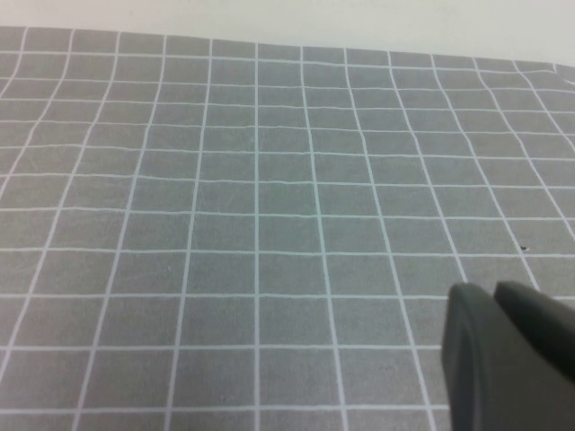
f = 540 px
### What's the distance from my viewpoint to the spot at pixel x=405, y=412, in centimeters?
Approx. 24.7cm.

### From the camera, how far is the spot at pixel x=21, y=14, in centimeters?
Approx. 48.3cm.

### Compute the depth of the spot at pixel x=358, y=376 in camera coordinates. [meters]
Approx. 0.259m.

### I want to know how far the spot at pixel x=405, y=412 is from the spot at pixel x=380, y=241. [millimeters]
Approx. 112mm.

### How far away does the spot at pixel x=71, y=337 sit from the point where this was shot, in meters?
Approx. 0.266m.

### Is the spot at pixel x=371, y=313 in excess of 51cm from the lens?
No.

